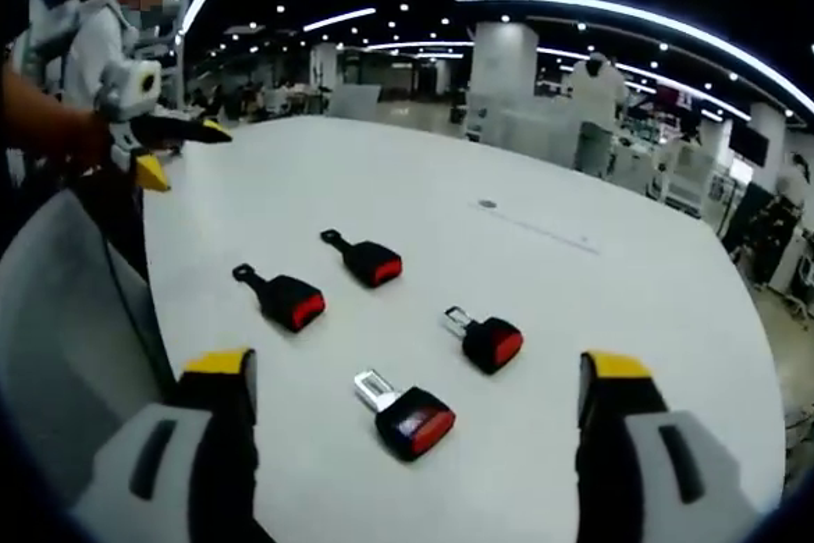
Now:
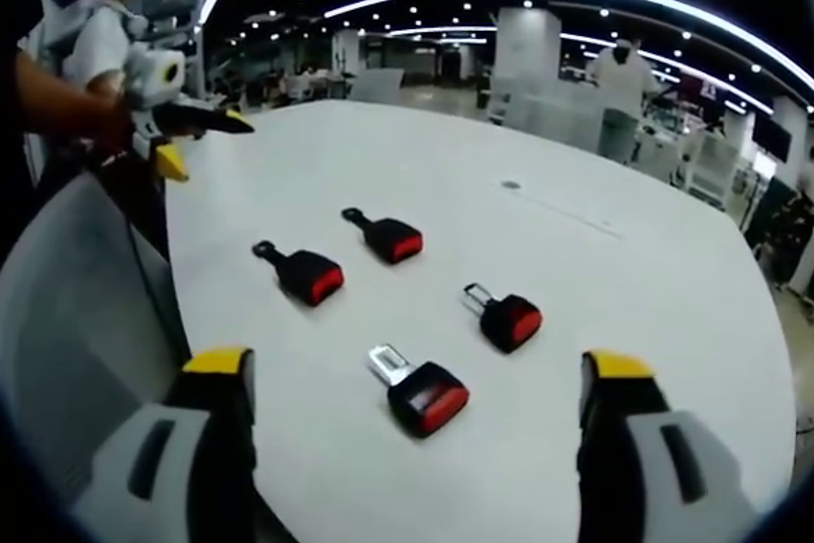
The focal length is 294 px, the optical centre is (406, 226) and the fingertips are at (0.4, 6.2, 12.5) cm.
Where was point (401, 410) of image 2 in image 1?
[389, 434]
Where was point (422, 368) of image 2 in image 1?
[408, 393]
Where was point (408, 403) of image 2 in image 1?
[396, 427]
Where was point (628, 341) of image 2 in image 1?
[617, 346]
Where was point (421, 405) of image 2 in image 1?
[409, 430]
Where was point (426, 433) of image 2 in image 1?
[415, 456]
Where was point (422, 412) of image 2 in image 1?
[410, 437]
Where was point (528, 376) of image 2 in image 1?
[512, 398]
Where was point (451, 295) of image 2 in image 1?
[432, 319]
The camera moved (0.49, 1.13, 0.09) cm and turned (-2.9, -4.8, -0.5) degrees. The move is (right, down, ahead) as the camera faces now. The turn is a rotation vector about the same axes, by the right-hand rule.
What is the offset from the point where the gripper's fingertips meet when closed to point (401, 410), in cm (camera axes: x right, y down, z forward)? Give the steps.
In image 1: (389, 434)
Lens distortion: too large to triangulate
Depth by eye ~ 18.2 cm
Right of the camera ~ -0.3 cm
Down from the camera ~ 13.2 cm
From the fingertips = (right, down, depth) - fingertips = (-0.3, 13.2, 18.2) - (0.4, 6.2, 12.5) = (-0.7, 7.0, 5.7) cm
Between the fingers? no
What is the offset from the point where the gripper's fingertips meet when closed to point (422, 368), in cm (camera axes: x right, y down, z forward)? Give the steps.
In image 1: (408, 393)
Lens distortion: too large to triangulate
Depth by eye ~ 20.8 cm
Right of the camera ~ 1.2 cm
Down from the camera ~ 10.9 cm
From the fingertips = (right, down, depth) - fingertips = (1.2, 10.9, 20.8) - (0.4, 6.2, 12.5) = (0.8, 4.7, 8.3) cm
Between the fingers? no
